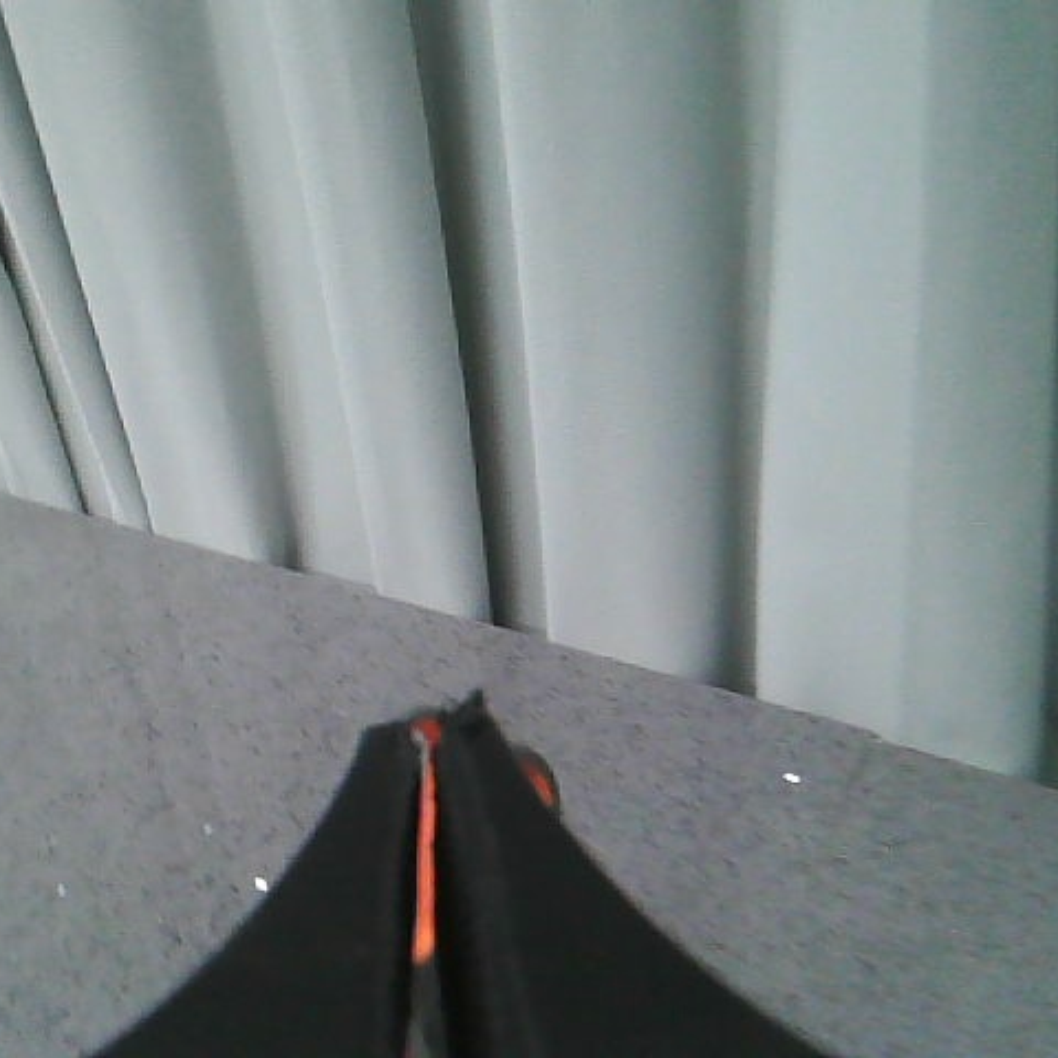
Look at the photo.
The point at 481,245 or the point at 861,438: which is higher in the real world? point at 481,245
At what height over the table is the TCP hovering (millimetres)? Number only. 272
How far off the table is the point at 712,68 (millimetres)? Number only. 284
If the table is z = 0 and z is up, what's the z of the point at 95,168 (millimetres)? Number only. 251
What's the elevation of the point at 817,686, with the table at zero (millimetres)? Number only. 0
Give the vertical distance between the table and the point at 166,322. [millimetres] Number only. 163
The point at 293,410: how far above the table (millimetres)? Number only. 100
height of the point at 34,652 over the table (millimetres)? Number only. 0
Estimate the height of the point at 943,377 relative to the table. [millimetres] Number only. 175
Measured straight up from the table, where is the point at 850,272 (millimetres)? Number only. 212
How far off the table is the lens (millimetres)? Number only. 355
